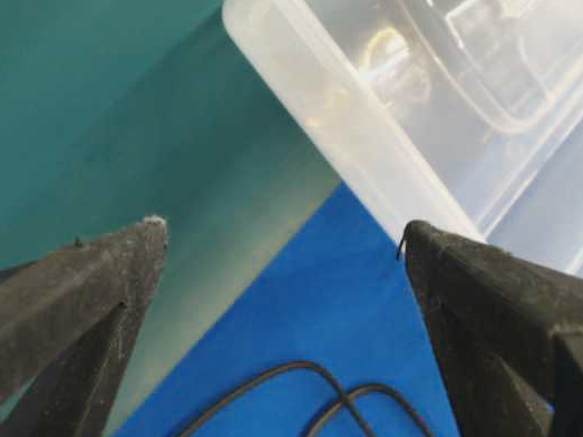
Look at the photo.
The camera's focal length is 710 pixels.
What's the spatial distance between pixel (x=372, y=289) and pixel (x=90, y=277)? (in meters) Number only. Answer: 0.257
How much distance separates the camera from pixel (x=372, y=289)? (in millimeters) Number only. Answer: 365
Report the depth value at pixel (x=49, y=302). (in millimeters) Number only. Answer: 106
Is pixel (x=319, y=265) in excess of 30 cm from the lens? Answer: yep
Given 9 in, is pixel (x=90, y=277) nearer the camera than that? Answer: yep
